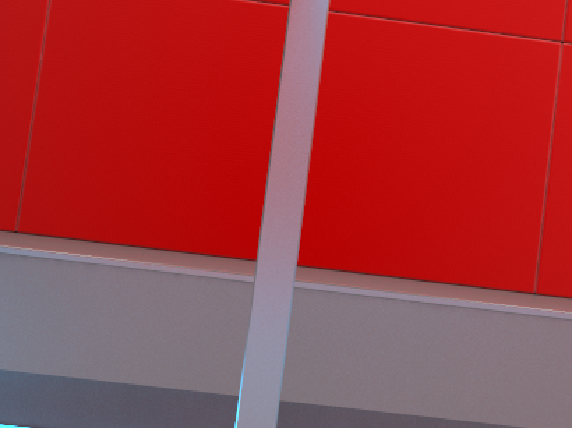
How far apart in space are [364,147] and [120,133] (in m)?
0.47

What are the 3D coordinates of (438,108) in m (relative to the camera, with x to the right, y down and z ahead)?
(0.30, -0.21, 2.39)

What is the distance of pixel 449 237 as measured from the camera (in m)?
2.39

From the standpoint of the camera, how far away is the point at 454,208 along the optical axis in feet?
7.85

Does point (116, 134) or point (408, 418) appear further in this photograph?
point (116, 134)

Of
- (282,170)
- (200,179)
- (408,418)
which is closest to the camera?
(282,170)

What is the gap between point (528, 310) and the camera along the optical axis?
5.21 feet

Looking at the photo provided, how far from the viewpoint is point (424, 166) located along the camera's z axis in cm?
239

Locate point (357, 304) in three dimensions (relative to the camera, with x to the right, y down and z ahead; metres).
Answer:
(0.09, 0.12, 1.59)

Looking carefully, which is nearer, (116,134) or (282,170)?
(282,170)

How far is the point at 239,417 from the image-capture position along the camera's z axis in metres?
0.77

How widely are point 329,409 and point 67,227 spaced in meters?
0.81

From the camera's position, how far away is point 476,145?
2394mm

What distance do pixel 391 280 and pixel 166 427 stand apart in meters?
0.55

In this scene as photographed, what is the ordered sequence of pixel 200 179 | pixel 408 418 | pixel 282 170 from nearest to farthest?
pixel 282 170 < pixel 408 418 < pixel 200 179

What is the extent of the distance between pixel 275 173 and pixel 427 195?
1646 millimetres

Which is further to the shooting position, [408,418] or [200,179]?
[200,179]

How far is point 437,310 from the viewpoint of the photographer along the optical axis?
159cm

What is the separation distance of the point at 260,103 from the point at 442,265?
18.6 inches

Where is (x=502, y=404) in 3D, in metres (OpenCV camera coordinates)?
(0.28, 0.25, 1.59)

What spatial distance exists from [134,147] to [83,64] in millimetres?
186

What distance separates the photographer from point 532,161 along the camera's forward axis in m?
2.39

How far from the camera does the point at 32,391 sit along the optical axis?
179 centimetres
